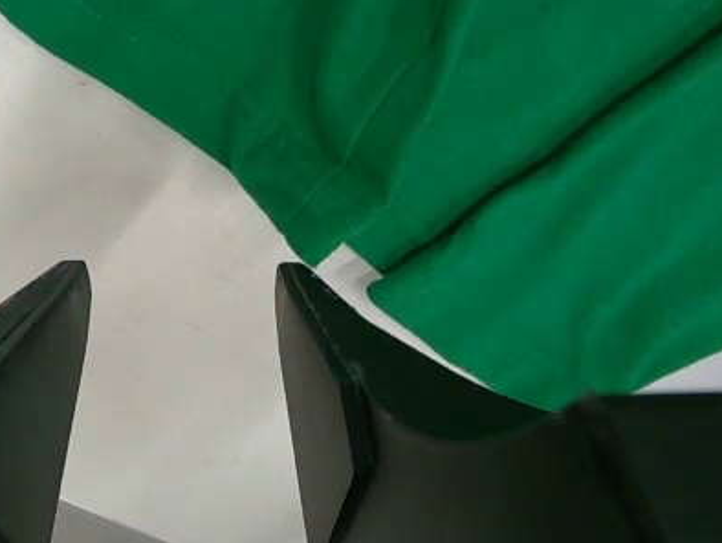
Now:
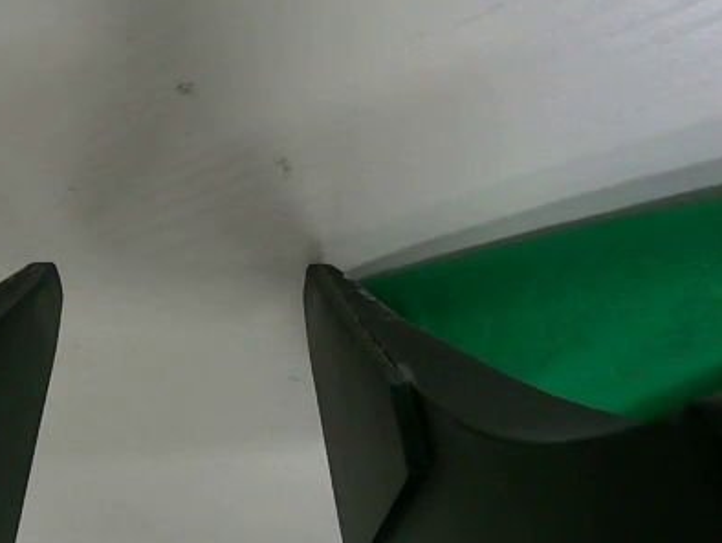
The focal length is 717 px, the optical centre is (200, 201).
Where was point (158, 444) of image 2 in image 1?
[29, 225]
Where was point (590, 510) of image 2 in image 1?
on the gripper
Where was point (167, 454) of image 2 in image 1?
[43, 233]
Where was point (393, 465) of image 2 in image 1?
on the gripper
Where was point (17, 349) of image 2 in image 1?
on the gripper
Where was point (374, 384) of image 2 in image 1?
on the gripper
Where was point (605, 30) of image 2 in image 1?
out of view
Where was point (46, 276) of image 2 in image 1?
on the gripper
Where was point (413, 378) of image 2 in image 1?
on the gripper
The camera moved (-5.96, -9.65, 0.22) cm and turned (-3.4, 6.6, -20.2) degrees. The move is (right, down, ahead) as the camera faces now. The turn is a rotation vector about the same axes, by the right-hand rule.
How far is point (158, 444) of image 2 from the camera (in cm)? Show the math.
In image 1: (29, 225)
Lens distortion: small
Corrected for the turn = (29, 225) rotated by (3.4, -6.6, 20.2) degrees = (-50, 106)
Shift in y = 106 - 444 = -338 px
Pixels from centre = 106 - 201 = -95 px
Depth = (focal length × move down - pixels from centre × move ahead) / shift = (717 × (-9.65) - (-95) × 0.22) / (-338) = (-6919.05 - (-20.9)) / (-338) = -6898.15 / (-338) = 20.4 cm
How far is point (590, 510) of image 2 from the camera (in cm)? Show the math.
In image 1: it moves with the camera, so can't triangulate
Depth ≈ 4.6 cm
